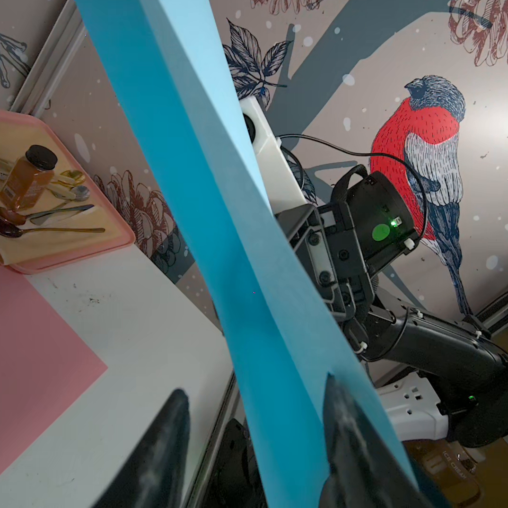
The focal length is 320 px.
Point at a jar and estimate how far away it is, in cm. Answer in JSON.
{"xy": [30, 175], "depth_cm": 51.1}
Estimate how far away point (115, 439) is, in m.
0.41
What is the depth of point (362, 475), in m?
0.07
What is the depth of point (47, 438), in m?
0.36
